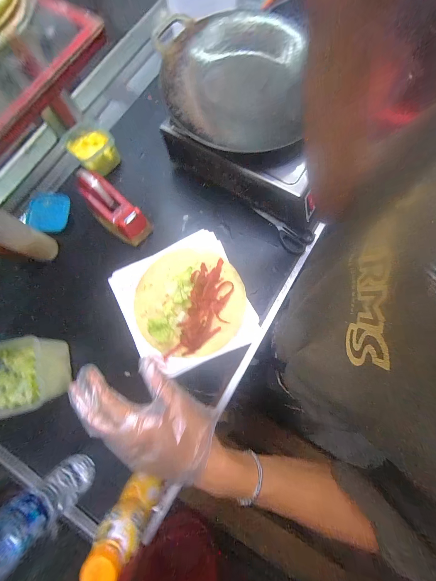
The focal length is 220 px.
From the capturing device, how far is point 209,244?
525 mm

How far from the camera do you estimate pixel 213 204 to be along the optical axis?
1.781ft

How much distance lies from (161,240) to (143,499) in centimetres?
57.3

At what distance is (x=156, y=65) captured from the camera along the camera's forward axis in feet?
2.083

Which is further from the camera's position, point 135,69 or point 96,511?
point 135,69

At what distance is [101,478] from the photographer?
1.494ft

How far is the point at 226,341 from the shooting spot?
47.6cm

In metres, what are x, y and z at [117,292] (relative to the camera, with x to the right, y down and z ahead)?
(-0.228, 0.004, 0.499)

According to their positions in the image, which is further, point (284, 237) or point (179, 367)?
point (284, 237)

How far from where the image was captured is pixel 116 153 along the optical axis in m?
0.553

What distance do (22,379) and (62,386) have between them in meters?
0.082

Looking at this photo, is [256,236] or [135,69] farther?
[135,69]

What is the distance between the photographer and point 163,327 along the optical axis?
0.484m

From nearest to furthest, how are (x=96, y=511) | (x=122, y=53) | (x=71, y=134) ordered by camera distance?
(x=96, y=511) → (x=71, y=134) → (x=122, y=53)

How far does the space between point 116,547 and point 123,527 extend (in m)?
0.018

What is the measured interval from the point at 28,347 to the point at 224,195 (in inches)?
21.81

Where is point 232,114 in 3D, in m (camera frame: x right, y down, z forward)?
(0.030, -0.366, 0.456)

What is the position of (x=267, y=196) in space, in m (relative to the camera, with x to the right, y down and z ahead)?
(0.112, -0.211, 0.495)

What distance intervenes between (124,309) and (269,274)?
1.109ft

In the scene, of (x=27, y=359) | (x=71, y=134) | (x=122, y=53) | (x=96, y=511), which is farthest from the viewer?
(x=122, y=53)

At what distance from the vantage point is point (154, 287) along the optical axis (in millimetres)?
499

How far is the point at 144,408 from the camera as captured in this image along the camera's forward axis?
24.3cm

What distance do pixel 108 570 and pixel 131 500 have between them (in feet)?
0.255
